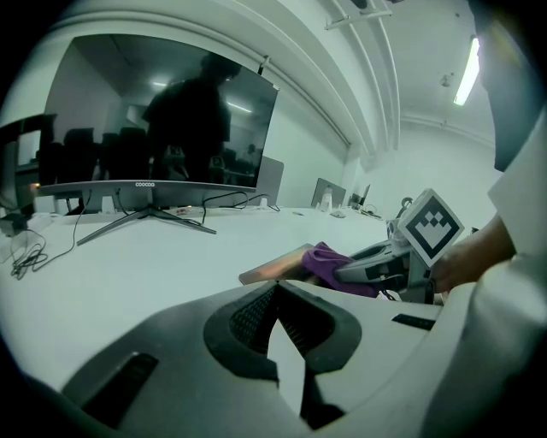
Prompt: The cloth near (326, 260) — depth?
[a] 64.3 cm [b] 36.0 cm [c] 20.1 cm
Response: c

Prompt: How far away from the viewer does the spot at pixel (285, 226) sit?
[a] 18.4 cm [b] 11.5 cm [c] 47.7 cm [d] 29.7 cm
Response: c

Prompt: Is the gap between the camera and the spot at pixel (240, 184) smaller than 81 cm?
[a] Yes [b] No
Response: a

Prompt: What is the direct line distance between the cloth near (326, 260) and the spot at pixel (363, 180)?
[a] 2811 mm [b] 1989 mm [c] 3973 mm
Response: a

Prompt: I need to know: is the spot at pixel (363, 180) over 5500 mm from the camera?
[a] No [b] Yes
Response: a

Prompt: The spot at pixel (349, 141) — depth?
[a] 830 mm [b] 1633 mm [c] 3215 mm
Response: b

